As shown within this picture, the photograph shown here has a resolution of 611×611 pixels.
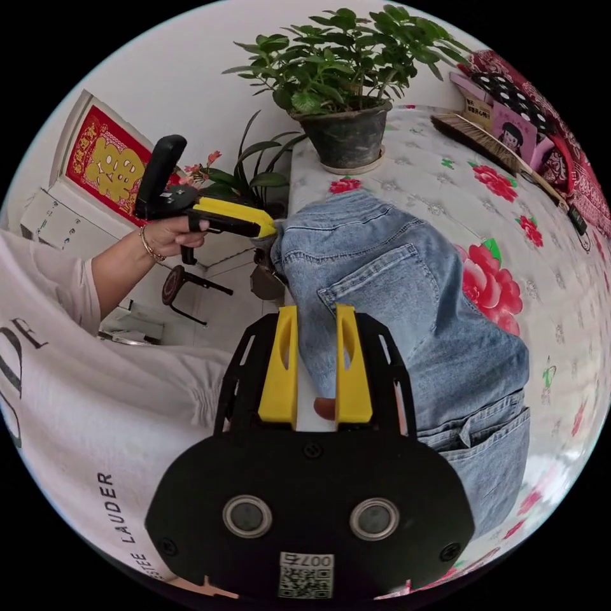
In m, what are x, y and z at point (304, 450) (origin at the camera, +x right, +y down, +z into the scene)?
(0.000, 0.042, 0.044)

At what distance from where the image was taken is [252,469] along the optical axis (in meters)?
0.039

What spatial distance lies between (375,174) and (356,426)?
738 mm

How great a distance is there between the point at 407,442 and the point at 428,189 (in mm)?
679

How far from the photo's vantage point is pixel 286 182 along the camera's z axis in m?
0.721

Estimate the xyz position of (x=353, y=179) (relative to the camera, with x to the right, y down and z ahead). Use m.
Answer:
(0.181, -0.472, 0.526)

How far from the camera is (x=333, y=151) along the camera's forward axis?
461mm

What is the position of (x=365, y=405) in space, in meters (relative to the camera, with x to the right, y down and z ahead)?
(0.024, 0.036, 0.061)

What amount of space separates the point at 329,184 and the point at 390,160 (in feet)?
0.939

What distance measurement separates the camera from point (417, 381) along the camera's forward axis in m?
0.265

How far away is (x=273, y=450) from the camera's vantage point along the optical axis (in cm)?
4.4

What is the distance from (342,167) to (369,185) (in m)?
0.125

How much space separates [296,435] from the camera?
4.9 centimetres

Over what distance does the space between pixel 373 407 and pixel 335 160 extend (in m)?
0.724

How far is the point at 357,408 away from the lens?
0.199 ft

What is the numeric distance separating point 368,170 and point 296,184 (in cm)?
29.4

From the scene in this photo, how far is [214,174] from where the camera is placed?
0.831 metres

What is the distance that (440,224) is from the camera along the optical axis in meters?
0.366
